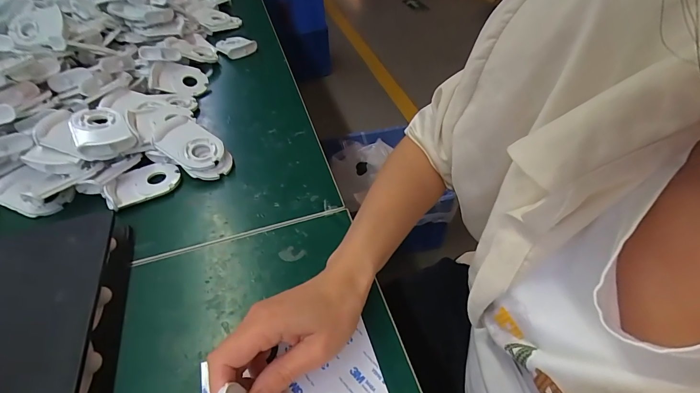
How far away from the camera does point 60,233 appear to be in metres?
0.356

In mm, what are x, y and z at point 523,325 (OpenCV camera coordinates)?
(121, 90, 249)

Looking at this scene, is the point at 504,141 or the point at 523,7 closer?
the point at 523,7

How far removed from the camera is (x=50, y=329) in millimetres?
281

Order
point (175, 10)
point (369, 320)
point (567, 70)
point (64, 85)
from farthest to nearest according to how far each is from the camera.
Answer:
point (175, 10)
point (64, 85)
point (369, 320)
point (567, 70)

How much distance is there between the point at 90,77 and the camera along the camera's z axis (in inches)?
20.44

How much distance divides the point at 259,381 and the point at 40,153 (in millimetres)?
388

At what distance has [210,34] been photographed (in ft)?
2.602

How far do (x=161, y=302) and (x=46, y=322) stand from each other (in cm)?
8.2

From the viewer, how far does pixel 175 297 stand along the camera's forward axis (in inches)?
13.26

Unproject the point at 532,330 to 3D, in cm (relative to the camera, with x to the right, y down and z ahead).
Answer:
(12.4, 9.1, 24.1)

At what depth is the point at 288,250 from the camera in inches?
14.26

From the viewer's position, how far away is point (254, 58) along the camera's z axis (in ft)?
2.336

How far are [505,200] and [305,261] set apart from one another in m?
0.195

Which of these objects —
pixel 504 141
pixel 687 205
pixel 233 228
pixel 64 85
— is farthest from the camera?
pixel 64 85

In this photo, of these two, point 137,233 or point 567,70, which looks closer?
point 567,70

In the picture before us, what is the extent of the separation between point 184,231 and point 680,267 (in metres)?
0.402

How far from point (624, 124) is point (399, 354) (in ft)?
0.731

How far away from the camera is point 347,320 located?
260 mm

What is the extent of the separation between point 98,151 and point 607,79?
1.599 feet

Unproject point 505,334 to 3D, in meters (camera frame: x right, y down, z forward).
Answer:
(0.120, 0.107, 0.274)

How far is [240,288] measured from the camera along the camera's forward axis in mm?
337

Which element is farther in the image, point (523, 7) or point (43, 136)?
point (43, 136)
